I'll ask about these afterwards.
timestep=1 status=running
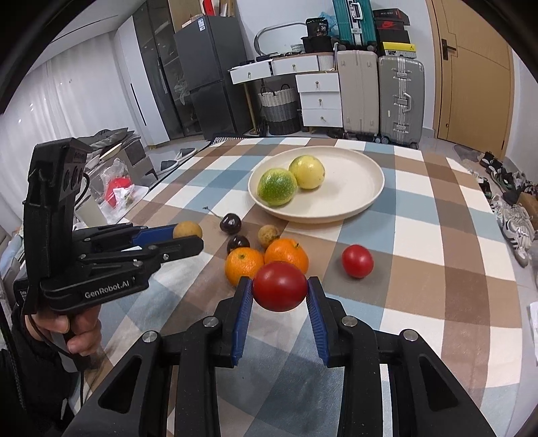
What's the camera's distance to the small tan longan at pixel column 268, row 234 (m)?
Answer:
0.239
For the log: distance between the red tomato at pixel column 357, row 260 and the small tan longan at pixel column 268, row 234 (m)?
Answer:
0.104
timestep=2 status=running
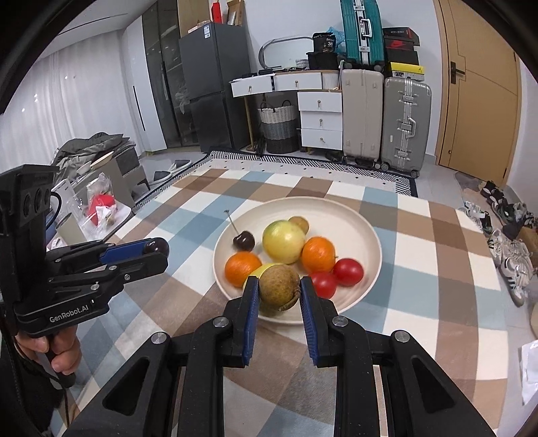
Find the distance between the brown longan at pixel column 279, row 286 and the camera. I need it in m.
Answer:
0.118
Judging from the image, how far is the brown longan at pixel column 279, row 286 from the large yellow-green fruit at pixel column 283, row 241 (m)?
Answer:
0.123
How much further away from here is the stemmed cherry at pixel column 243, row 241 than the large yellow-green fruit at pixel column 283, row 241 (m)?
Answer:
0.039
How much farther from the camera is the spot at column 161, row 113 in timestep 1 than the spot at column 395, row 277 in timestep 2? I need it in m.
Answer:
2.188
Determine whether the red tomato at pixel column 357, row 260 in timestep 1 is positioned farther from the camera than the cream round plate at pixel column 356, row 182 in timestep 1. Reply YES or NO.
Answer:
NO.
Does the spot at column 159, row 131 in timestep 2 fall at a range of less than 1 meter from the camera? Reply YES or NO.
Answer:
NO.
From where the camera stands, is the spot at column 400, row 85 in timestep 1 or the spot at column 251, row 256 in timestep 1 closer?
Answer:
spot at column 251, row 256 in timestep 1
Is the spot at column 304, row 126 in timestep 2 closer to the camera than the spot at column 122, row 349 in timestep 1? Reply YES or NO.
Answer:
NO.
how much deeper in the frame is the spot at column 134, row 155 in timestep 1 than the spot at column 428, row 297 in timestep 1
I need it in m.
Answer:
1.339
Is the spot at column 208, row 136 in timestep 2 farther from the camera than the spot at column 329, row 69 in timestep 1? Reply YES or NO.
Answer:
YES.
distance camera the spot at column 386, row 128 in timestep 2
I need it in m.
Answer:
1.313
